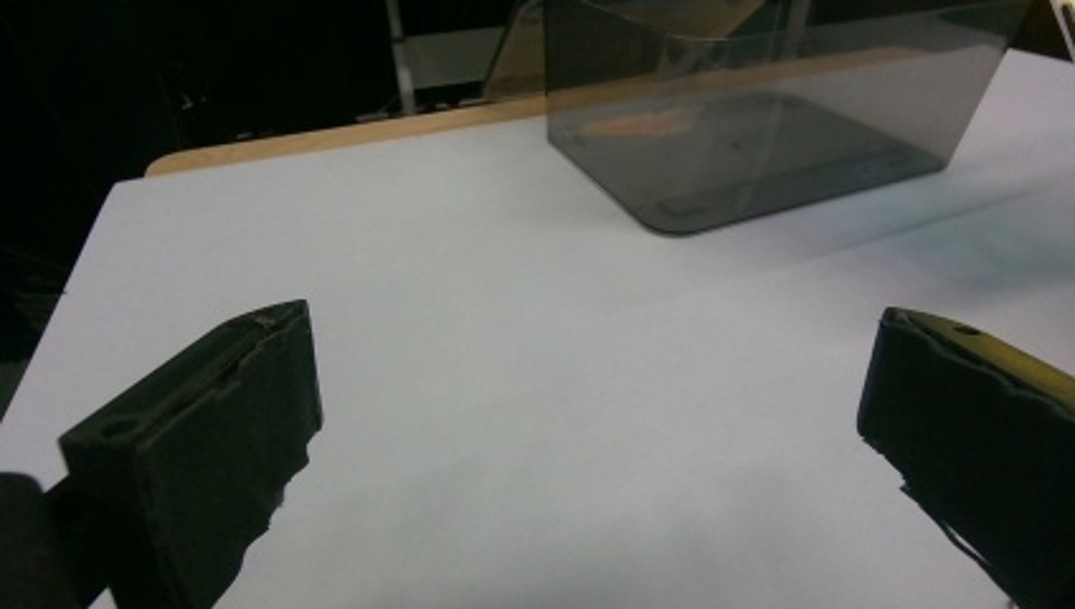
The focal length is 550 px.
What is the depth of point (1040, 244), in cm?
28.2
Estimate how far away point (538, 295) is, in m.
0.258
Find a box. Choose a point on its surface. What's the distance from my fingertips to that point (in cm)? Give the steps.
Where the fingertips would meet: pixel (584, 341), depth ~ 11.4 cm
Box: pixel (741, 107), depth ~ 25.8 cm
Ahead = object depth - fingertip depth = 25.8 - 11.4 = 14.4 cm
Right of the fingertips ~ 8.6 cm
Down from the fingertips ~ -10.1 cm
Distance = sqrt(ahead**2 + right**2 + down**2) = sqrt(14.4**2 + 8.6**2 + (-10.1)**2) = 19.6 cm
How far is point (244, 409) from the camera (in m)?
0.069
